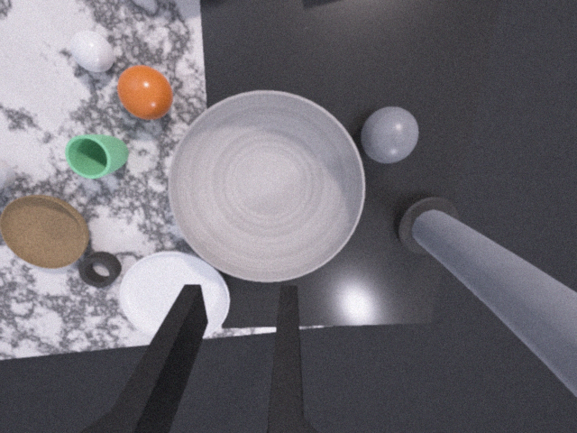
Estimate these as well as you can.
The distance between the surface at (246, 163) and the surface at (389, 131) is 18 cm.
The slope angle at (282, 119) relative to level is 34°.
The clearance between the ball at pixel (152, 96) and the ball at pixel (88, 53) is 2 cm.
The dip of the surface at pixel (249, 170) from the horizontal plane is 0°.
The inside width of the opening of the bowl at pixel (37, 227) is 10 cm.
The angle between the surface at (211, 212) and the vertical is 59°.
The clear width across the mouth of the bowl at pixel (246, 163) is 22 cm.
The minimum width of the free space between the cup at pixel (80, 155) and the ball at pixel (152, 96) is 4 cm.
